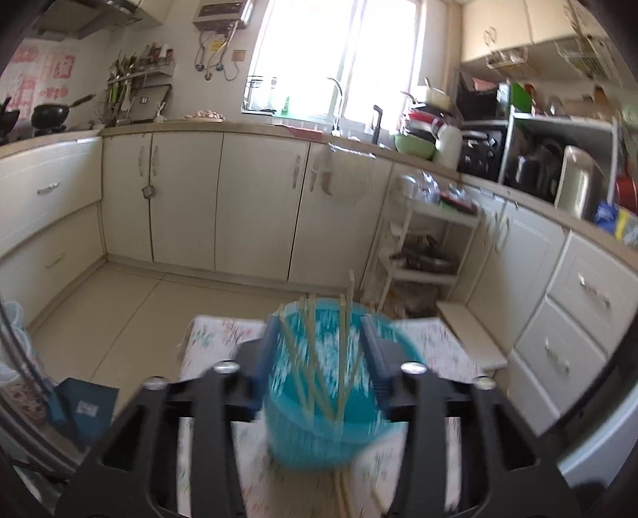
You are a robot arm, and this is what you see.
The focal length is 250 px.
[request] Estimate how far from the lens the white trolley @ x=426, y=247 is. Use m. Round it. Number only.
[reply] 1.01
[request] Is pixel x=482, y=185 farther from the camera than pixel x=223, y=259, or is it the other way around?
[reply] pixel x=223, y=259
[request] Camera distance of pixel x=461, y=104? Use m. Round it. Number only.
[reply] 1.07
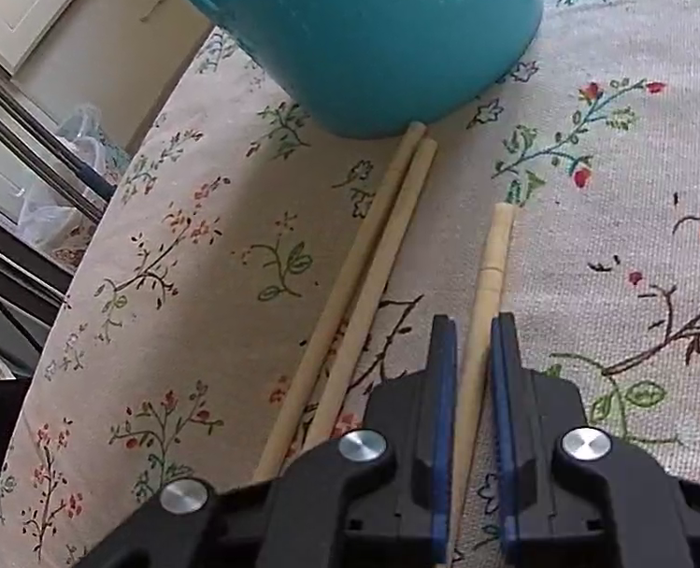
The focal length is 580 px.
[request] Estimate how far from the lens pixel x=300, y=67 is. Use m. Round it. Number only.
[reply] 0.17
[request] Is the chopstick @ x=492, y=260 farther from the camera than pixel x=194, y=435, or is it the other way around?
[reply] pixel x=194, y=435
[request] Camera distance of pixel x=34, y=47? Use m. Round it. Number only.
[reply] 0.99
